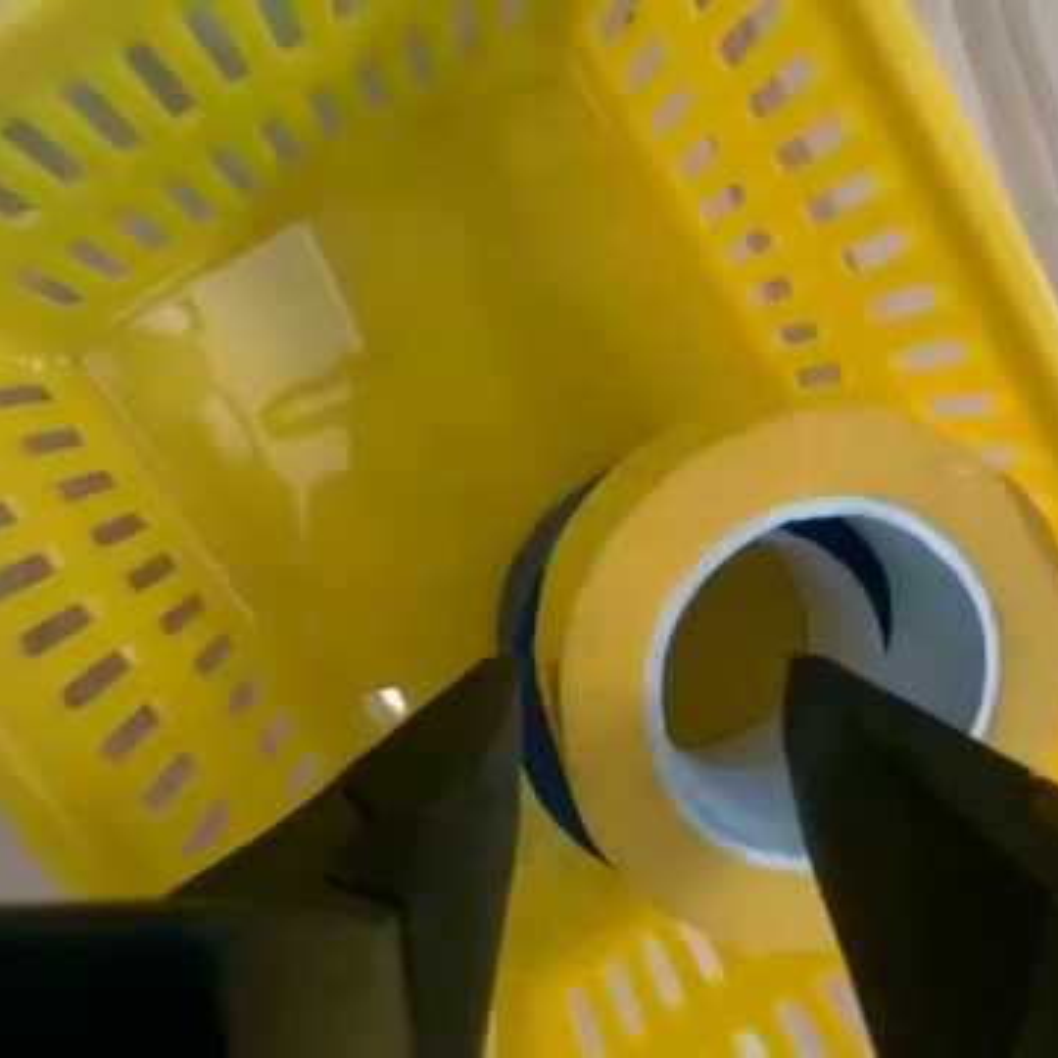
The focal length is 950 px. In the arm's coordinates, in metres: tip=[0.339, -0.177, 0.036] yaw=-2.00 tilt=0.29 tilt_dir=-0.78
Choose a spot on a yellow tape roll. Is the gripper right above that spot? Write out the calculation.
Yellow tape roll: pixel (612, 683)
Going straight down, the gripper lands at: (671, 690)
Error right in the image ≈ -0.008 m
Error up in the image ≈ 0.003 m
Image right, in the arm's axes = (cos(yaw), sin(yaw)) = (cos(-2.00), sin(-2.00)) = (-0.416, -0.909)
Image up, in the arm's axes = (-sin(yaw), cos(yaw)) = (0.909, -0.416)
Move = error right · image right + error up · image up = -0.008 · (-0.416, -0.909) + 0.003 · (0.909, -0.416) = (0.006, 0.006) m
Goal = tip + move = (0.339, -0.177) + (0.006, 0.006) = (0.345, -0.171) m
Distance to move = √(0.006² + 0.006²) = 0.008 m
Lined up (within 0.02 m)? 0.008 < 0.02, so yes
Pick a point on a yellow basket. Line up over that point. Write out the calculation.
Yellow basket: pixel (63, 442)
Going straight down, the gripper lands at: (671, 690)
Error right in the image ≈ -0.076 m
Error up in the image ≈ 0.028 m
Image right, in the arm's axes = (cos(yaw), sin(yaw)) = (cos(-2.00), sin(-2.00)) = (-0.416, -0.909)
Image up, in the arm's axes = (-sin(yaw), cos(yaw)) = (0.909, -0.416)
Move = error right · image right + error up · image up = -0.076 · (-0.416, -0.909) + 0.028 · (0.909, -0.416) = (0.057, 0.057) m
Goal = tip + move = (0.339, -0.177) + (0.057, 0.057) = (0.396, -0.120) m
Distance to move = √(0.057² + 0.057²) = 0.081 m
Lined up before the move (within 0.02 m)? 0.081 ≥ 0.02, so no
